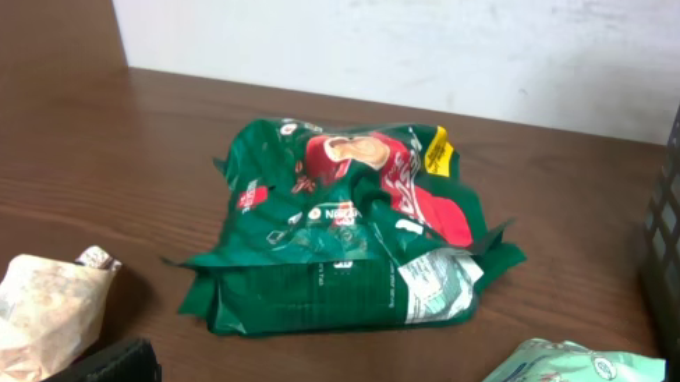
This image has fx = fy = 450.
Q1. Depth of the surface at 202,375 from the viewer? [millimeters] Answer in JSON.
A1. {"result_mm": 281}

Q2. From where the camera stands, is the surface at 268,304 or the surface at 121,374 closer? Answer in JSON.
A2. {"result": "surface at 121,374"}

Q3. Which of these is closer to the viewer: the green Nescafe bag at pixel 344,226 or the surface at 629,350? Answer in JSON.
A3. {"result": "surface at 629,350"}

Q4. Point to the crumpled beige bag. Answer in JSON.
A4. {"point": [31, 308]}

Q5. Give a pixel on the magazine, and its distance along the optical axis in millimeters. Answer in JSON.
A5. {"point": null, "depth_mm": null}

